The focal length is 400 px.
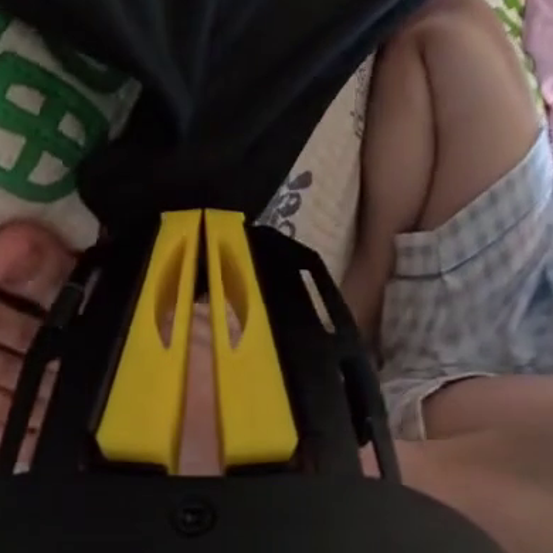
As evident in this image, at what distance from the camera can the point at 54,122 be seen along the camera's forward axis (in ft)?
0.361

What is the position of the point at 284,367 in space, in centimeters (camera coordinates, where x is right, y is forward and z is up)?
(0.2, 8.1, -1.9)

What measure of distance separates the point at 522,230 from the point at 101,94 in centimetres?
38.9

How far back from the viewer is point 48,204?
11.9 cm

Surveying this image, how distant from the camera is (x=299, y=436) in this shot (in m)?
0.071

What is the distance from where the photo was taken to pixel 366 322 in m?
0.457

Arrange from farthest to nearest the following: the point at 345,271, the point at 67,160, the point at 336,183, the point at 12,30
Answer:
the point at 345,271 > the point at 336,183 > the point at 67,160 > the point at 12,30

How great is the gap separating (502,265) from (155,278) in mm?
375

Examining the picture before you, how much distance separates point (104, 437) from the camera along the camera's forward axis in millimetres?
63

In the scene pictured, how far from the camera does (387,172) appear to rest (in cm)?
39.8

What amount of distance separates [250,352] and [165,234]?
46 mm

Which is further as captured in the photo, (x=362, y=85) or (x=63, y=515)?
(x=362, y=85)

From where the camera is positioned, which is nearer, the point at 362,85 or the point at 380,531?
the point at 380,531

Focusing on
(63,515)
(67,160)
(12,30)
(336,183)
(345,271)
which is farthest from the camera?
(345,271)

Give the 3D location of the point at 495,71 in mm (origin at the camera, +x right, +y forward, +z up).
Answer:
(231, 338, 192)

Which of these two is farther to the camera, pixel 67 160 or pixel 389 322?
pixel 389 322

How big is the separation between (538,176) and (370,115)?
185 millimetres

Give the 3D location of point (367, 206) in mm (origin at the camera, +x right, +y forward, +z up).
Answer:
(100, 421, 73)

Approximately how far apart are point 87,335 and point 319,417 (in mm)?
50

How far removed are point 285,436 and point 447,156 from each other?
1.249 feet

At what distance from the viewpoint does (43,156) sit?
0.364 feet

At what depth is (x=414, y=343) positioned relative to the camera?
429mm

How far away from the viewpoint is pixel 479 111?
350 millimetres
